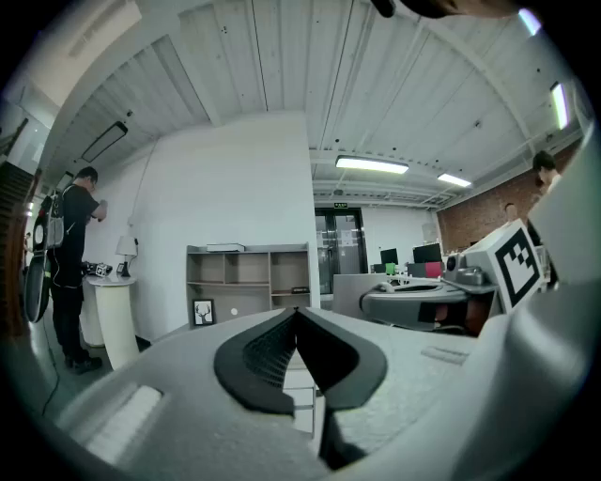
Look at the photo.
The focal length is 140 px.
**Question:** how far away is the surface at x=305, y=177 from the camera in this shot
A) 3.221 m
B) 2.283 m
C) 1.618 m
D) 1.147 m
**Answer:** D)

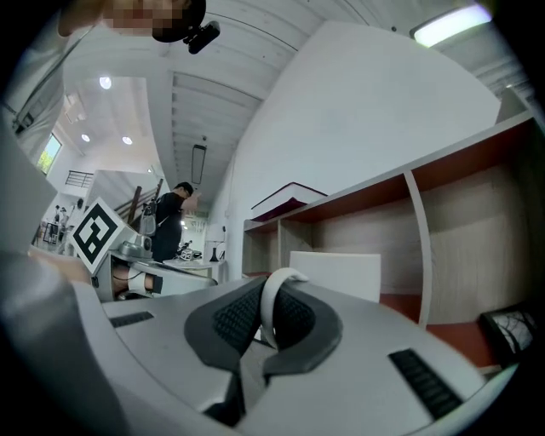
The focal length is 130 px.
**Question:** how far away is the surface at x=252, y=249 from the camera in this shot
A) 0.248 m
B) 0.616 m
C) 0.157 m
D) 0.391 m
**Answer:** B)

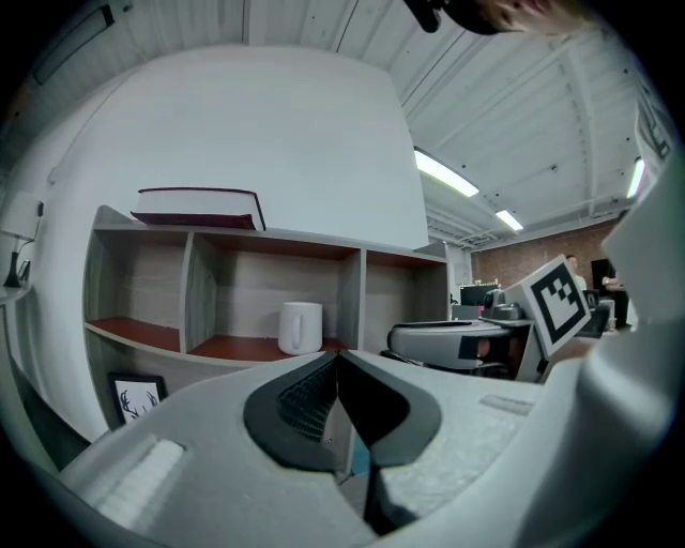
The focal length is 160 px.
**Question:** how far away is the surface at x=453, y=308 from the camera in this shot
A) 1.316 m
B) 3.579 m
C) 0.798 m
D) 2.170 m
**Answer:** D)

